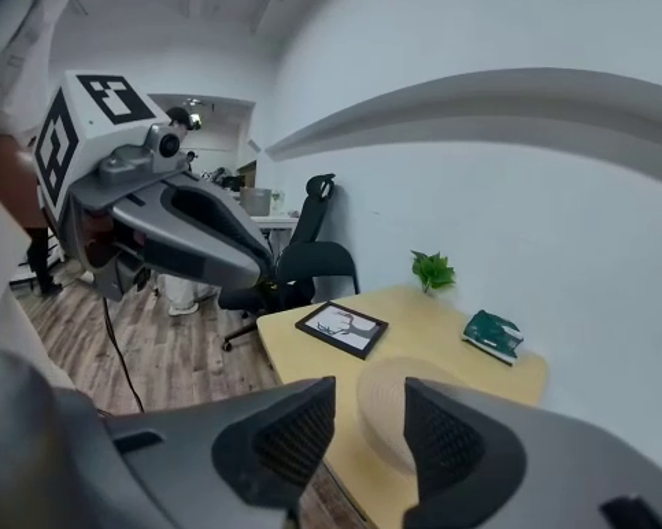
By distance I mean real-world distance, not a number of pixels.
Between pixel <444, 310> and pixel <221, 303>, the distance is 45.7 inches.
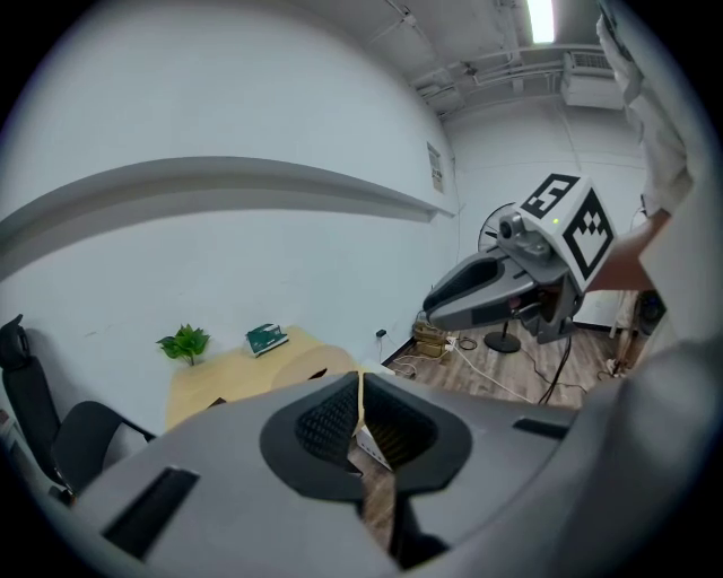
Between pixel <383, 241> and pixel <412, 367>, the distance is 46.4 inches.
